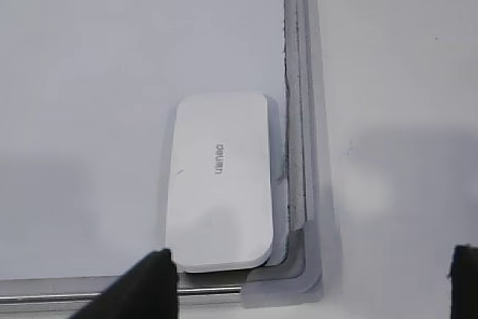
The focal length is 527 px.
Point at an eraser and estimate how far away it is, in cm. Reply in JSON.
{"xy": [221, 181], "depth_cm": 32.7}
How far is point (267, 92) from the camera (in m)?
0.402
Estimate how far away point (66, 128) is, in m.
0.384
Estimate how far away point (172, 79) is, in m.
0.414
